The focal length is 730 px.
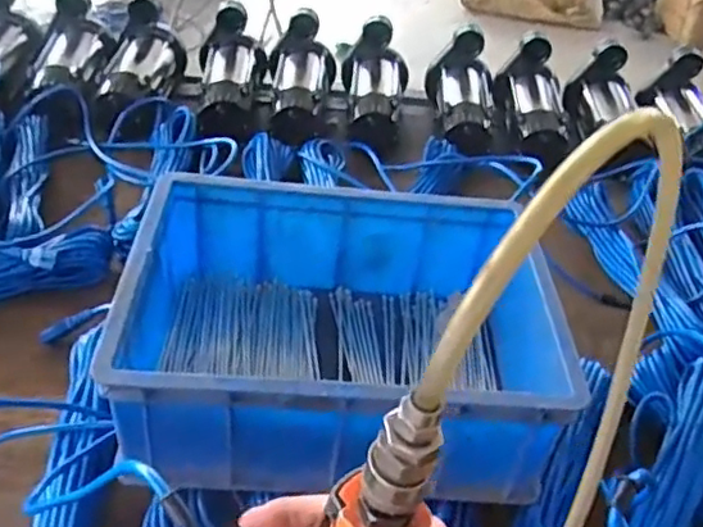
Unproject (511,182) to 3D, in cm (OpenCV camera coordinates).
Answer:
(24.1, -12.2, 110.4)

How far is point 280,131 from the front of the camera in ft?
3.946

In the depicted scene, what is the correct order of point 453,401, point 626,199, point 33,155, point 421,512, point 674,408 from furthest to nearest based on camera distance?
point 626,199, point 33,155, point 674,408, point 453,401, point 421,512

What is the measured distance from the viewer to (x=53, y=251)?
89.4 cm

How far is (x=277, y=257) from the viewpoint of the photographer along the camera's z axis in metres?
0.856

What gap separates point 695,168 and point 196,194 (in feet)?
2.700

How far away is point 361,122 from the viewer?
1.188m

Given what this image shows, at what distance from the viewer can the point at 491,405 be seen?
59.7 centimetres

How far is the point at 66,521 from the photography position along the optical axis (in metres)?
0.640

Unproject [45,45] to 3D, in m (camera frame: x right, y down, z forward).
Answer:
(-0.563, -0.402, 1.345)

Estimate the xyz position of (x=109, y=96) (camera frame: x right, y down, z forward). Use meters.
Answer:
(-0.395, -0.272, 1.193)

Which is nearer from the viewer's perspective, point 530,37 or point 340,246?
point 340,246

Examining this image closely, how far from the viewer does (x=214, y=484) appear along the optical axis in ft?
2.134

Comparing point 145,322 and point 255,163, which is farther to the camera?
point 255,163

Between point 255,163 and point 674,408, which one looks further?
point 255,163

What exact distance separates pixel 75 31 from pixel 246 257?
74.4 centimetres

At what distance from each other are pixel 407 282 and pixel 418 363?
0.105 meters

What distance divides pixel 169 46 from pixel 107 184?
1.347 ft

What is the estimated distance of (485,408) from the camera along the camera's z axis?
59.8cm

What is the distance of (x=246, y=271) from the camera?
0.862 meters

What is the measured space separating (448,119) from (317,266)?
0.481 meters

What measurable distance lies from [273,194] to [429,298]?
0.744 feet

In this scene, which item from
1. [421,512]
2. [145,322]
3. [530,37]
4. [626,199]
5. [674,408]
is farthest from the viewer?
[530,37]
